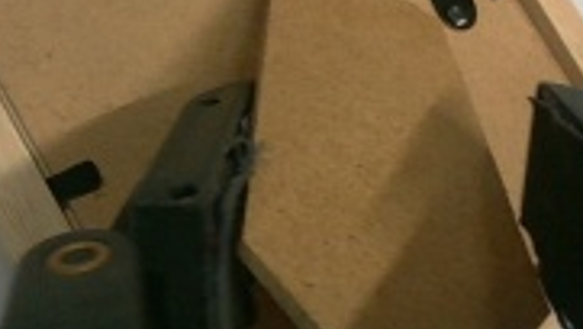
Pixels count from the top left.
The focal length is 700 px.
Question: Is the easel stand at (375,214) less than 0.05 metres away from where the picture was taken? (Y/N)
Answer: N

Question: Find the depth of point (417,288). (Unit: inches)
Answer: 3.0 inches

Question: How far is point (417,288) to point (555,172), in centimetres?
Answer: 2.2 centimetres

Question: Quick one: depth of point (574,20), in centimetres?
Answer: 14.5 centimetres

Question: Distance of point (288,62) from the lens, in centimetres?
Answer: 9.3 centimetres

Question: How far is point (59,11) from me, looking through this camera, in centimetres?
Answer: 11.2 centimetres

